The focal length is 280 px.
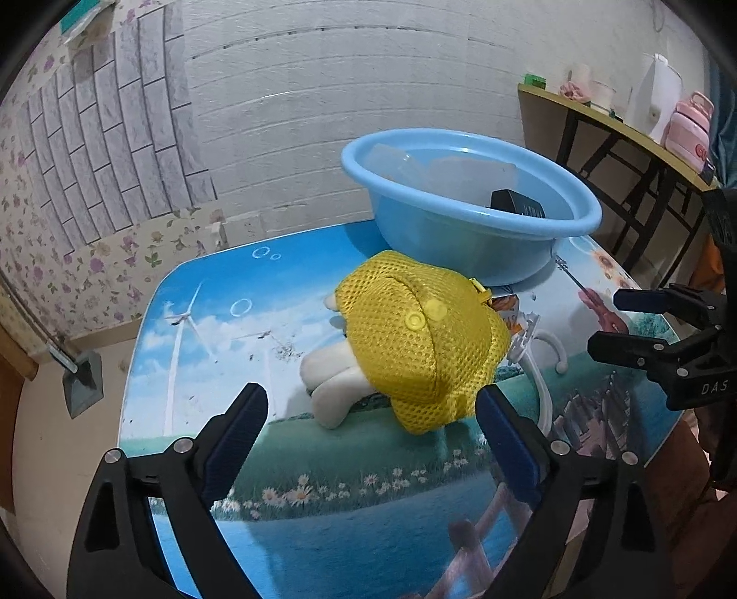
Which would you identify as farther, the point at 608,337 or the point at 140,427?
the point at 140,427

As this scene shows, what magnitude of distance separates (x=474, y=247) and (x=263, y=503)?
219mm

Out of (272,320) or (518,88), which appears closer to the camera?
(272,320)

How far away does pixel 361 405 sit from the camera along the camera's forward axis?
0.566 feet

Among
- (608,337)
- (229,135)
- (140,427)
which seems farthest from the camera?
(229,135)

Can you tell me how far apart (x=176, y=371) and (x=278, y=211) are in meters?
0.63

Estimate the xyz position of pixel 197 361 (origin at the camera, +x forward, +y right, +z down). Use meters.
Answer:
(0.195, -0.139, 0.042)

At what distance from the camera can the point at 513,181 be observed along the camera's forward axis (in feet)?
0.75

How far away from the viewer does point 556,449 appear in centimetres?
6.3

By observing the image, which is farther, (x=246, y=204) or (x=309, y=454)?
(x=246, y=204)

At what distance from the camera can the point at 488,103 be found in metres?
0.60

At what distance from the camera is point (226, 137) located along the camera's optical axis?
523mm

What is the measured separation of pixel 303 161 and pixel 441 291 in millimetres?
647

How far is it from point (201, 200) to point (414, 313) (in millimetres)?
733

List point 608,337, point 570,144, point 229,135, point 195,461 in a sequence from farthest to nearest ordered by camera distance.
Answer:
point 570,144 > point 229,135 > point 608,337 > point 195,461

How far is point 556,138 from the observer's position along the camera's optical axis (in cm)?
70.8

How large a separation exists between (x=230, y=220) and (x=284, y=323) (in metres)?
0.63

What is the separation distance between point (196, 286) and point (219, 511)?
218 mm

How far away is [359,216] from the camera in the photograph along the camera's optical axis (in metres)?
0.81

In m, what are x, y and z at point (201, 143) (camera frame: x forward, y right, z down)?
(0.510, -0.411, -0.399)

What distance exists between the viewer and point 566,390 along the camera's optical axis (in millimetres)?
169

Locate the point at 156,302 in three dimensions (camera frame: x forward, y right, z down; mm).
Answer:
(243, -231, -7)

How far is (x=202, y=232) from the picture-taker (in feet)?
2.26
